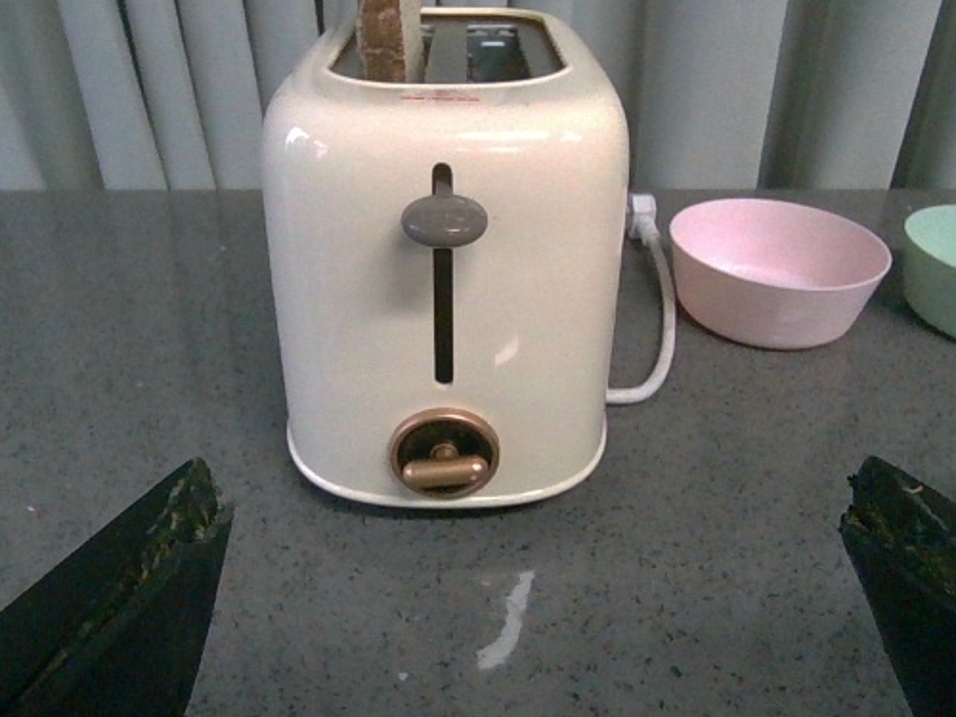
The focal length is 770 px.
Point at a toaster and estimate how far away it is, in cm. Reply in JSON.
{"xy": [446, 211], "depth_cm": 21.0}
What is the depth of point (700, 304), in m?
0.415
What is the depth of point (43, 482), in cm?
31.9
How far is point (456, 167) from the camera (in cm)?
22.5
